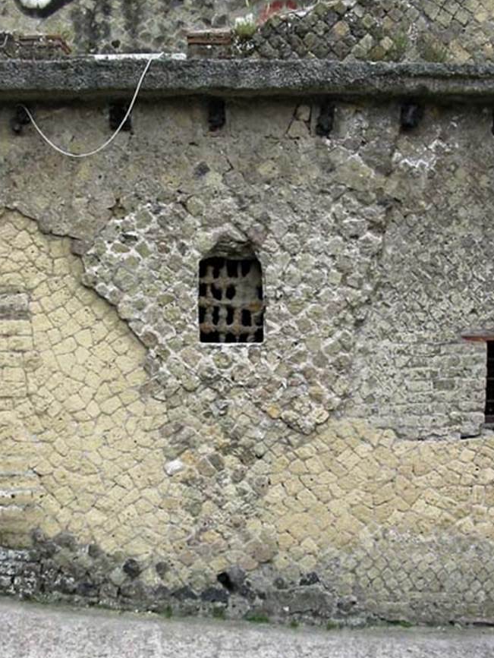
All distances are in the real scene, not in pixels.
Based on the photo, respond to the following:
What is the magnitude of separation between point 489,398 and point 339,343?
1.34 meters

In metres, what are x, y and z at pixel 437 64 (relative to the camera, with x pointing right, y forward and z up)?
(1.36, 5.61, 1.89)

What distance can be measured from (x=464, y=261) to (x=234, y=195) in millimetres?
1818

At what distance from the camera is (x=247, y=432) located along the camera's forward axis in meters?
5.96

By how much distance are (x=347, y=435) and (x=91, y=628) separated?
2.41 metres

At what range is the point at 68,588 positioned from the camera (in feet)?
19.8

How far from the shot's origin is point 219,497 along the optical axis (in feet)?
19.6

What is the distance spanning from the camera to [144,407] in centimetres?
596

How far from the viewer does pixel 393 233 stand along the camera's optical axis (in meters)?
5.90

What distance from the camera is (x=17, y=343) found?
5.98 metres

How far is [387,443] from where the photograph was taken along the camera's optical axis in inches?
236

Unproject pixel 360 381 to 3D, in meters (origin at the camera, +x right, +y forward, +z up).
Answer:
(0.88, 5.96, -0.40)

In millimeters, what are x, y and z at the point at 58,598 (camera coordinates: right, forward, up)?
(-1486, 6016, -2127)

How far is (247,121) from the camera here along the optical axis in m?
5.81

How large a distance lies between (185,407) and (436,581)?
2396mm

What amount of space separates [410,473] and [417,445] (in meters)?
0.23

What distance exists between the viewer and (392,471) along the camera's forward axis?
600 cm

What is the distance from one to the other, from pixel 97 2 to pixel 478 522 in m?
6.02
